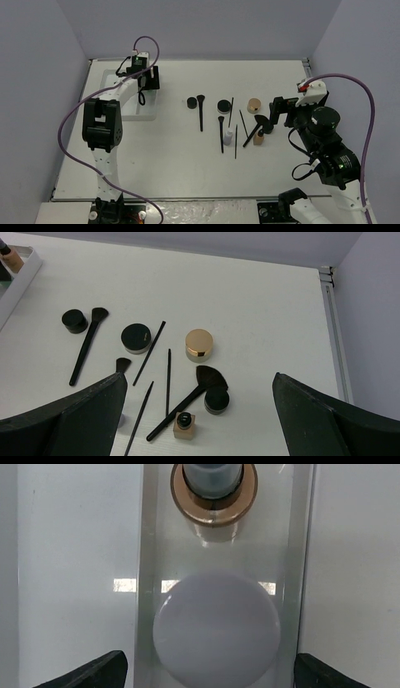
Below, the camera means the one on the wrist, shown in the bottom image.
Tell me whether the white tray at 287,584 sits left of the fingers.
no
How far is it, along the gripper's heading, from the fingertips to the white tray at 287,584 (centimeters)? A rough figure will do. Use a full sentence.
The gripper's remaining advance to be level with the white tray at 287,584 is 6 cm.
